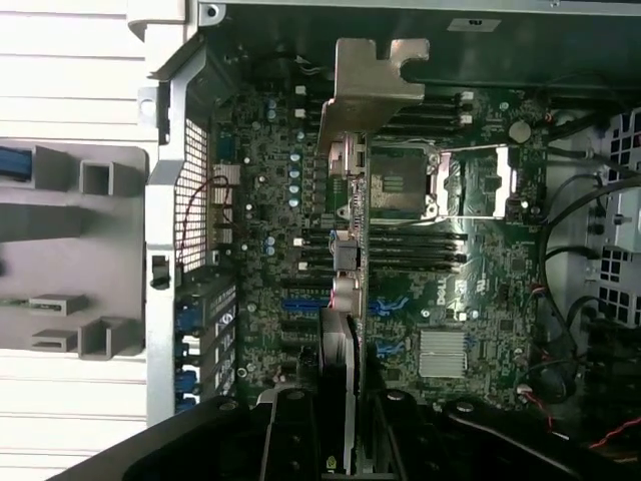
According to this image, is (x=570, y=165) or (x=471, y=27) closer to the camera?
(x=471, y=27)

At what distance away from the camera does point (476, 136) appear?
14.16 inches

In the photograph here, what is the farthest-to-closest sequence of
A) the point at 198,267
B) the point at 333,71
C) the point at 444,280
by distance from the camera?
the point at 444,280 → the point at 333,71 → the point at 198,267

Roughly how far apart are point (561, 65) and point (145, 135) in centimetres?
37.1

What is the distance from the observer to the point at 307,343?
0.376 meters

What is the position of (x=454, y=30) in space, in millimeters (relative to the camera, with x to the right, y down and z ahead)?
(88, -141, 256)

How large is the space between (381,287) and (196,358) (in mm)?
179

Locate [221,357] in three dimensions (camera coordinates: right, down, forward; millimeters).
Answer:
(-80, 92, 323)

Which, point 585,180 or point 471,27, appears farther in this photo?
point 585,180

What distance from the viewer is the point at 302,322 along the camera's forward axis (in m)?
0.373

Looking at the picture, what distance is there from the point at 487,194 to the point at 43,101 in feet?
1.438

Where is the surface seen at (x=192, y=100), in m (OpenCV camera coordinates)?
(-0.085, -0.097, 0.263)

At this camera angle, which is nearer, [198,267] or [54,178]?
[198,267]

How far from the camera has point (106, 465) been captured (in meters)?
0.074

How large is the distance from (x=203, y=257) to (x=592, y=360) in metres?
0.337

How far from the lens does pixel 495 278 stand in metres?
0.369

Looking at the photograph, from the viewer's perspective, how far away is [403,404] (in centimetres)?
10.2

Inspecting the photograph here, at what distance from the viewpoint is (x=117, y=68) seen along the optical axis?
381 mm

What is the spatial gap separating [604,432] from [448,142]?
0.273 m

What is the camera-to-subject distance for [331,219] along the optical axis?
0.367 meters

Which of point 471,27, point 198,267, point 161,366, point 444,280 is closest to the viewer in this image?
point 161,366

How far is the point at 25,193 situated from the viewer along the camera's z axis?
0.381 m

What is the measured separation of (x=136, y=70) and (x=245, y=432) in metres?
0.392
